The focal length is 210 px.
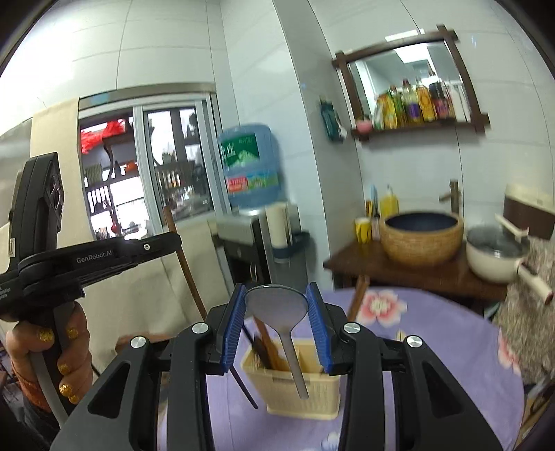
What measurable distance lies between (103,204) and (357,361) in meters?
1.22

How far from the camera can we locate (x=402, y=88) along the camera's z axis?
2.411 feet

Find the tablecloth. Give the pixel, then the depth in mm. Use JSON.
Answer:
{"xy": [433, 340], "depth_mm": 344}

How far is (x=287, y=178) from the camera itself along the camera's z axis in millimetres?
1019

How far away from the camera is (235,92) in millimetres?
1093

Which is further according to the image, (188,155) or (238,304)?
(188,155)

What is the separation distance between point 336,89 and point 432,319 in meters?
1.16

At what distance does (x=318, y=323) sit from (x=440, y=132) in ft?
3.66

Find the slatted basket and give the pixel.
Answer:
(295, 392)

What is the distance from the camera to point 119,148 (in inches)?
34.65

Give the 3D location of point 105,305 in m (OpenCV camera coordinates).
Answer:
(-0.812, 0.340, 0.718)

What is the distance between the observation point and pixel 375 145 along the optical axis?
1.01 meters

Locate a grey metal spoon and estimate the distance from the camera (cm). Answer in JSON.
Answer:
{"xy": [277, 305], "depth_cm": 12.4}

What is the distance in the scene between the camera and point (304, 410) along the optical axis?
0.877ft

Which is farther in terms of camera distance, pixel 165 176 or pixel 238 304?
pixel 165 176

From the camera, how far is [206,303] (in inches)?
43.12

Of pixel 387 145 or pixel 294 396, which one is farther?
pixel 387 145

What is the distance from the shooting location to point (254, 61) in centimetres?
88.7

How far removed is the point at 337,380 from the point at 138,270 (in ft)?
3.17

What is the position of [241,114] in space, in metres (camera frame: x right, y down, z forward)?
(-0.212, -0.707, 1.113)
